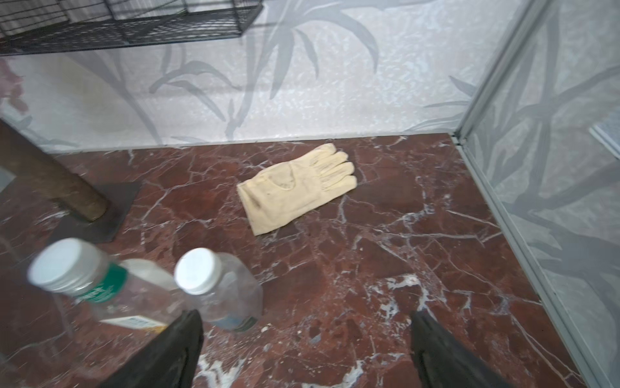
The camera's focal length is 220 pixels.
**Question:** What's nearer the camera in this picture, the bottle seen at [218, 282] or the pale glove seen at [298, 185]?
**Answer:** The bottle.

**Question:** Across, is the white cap seen at [199, 265] bigger than 0.9 in? Reply YES or NO.
**Answer:** YES.

**Question:** Estimate the physical length of the pale glove seen at [298, 185] from the picture.
**Answer:** Roughly 9.4 in.

